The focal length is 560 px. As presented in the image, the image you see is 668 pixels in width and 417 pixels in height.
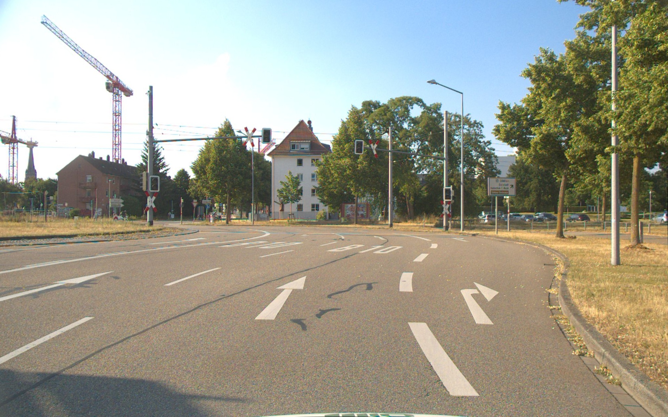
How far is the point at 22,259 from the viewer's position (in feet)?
50.1

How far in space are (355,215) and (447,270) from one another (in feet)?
141

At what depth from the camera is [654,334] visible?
21.1 ft

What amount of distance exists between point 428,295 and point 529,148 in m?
21.9

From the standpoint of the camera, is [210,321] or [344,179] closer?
[210,321]

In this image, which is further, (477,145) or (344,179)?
(477,145)

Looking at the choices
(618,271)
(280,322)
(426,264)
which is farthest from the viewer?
(426,264)

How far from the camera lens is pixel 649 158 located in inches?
788

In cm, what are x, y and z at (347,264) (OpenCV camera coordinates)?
(21, 153, 1530)

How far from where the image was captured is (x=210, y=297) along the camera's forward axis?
9503mm

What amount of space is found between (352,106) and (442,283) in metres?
46.2

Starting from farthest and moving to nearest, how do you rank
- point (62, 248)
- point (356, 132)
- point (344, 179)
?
point (344, 179) → point (356, 132) → point (62, 248)

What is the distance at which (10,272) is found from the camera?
41.2 ft

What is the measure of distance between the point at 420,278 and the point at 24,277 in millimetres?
8322

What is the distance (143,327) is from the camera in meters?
7.15

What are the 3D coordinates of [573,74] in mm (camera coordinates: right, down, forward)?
(7847, -4192, 18849)

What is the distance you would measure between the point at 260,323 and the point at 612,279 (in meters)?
7.50

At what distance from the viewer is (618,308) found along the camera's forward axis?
326 inches

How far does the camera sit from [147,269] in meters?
13.3

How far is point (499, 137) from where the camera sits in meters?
29.7

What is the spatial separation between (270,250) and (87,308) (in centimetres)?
1138

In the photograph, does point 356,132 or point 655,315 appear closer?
point 655,315

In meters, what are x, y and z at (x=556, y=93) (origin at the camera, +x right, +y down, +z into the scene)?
(7.48, -3.67, 19.41)
